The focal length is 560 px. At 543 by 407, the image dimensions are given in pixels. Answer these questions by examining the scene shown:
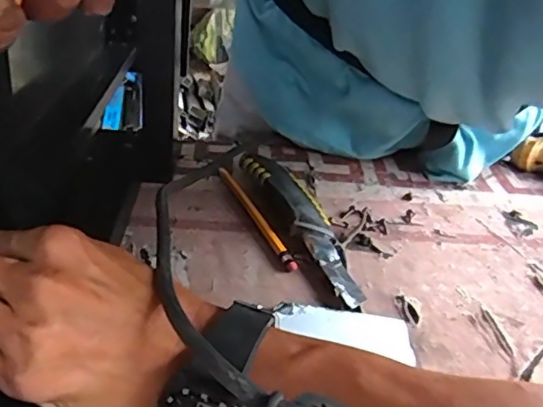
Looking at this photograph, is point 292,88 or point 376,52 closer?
point 376,52

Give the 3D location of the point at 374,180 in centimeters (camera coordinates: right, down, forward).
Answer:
(9.4, -2.1, 51.7)

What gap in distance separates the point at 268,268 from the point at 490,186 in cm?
27.3

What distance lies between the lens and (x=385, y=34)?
0.33 meters

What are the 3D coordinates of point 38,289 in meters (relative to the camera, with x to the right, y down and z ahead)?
(-0.092, 0.034, 0.218)

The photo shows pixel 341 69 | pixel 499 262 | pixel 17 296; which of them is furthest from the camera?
pixel 341 69

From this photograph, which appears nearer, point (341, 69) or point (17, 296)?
point (17, 296)

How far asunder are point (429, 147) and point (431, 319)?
0.19 m

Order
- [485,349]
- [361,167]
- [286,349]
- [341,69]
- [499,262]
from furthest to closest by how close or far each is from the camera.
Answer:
[361,167], [341,69], [499,262], [485,349], [286,349]

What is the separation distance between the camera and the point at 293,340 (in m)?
0.25

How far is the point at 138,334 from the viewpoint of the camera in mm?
236

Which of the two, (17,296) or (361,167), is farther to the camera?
(361,167)

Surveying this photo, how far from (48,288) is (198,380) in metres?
0.07

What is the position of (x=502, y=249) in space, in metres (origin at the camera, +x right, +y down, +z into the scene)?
(0.177, 0.035, 0.433)

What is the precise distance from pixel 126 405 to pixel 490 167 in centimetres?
43.8

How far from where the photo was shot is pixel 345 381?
0.754ft

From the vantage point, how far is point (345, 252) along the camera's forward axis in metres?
0.41

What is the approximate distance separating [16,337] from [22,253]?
0.133 ft

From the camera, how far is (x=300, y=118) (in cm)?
50.1

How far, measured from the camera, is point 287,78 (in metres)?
0.49

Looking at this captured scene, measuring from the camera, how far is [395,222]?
452 millimetres

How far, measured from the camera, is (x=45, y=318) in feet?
0.71

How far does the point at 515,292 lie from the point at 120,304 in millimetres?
275
